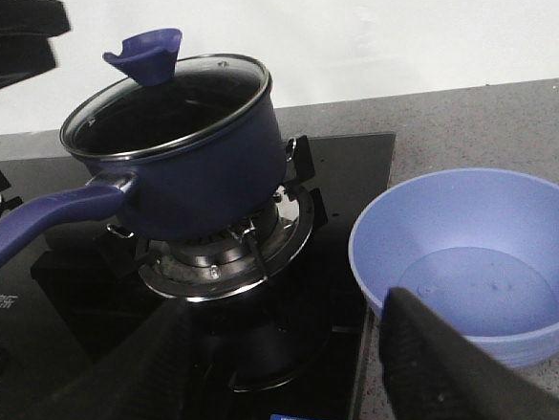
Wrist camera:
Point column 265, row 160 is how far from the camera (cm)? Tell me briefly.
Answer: Point column 265, row 160 appears at a camera distance of 36.7cm.
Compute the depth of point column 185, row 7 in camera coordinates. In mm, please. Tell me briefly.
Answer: Seen from the camera, point column 185, row 7 lies at a depth of 596mm.
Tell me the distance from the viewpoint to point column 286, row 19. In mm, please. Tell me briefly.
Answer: From the lens, point column 286, row 19 is about 579mm away.
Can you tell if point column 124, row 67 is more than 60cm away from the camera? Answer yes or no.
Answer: no
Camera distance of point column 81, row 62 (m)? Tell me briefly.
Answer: Looking through the camera, point column 81, row 62 is about 0.689m away.
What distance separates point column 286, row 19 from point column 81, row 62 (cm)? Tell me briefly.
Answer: Measured point to point, point column 286, row 19 and point column 81, row 62 are 31.7cm apart.
